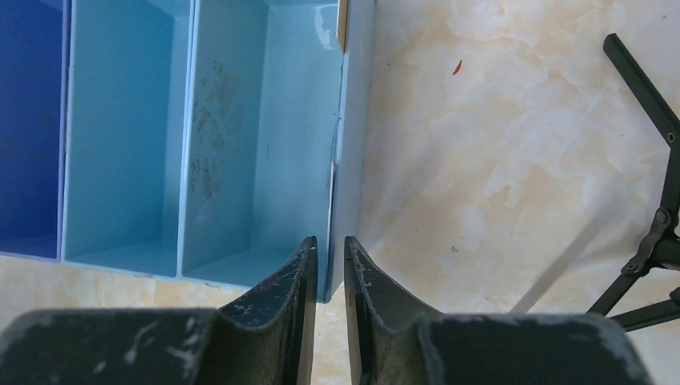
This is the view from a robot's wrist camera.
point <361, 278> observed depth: 9.5 cm
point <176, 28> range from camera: 23.8 cm
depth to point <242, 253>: 20.5 cm
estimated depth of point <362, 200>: 21.2 cm
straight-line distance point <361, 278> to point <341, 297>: 12.8 cm
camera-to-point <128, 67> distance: 20.5 cm
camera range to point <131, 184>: 21.0 cm
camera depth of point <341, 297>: 21.7 cm
